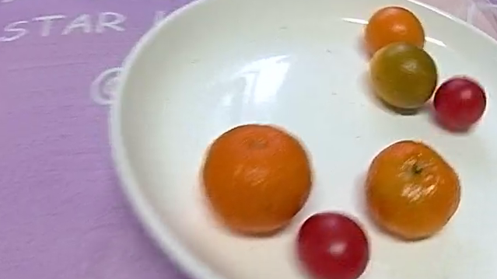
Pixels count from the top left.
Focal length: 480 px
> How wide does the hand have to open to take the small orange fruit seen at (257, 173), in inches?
1.7 in
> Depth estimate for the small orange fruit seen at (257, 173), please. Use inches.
7.2 in
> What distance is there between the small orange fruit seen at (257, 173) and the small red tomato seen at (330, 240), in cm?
3.8 cm
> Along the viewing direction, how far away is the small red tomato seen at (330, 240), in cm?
17.9 cm
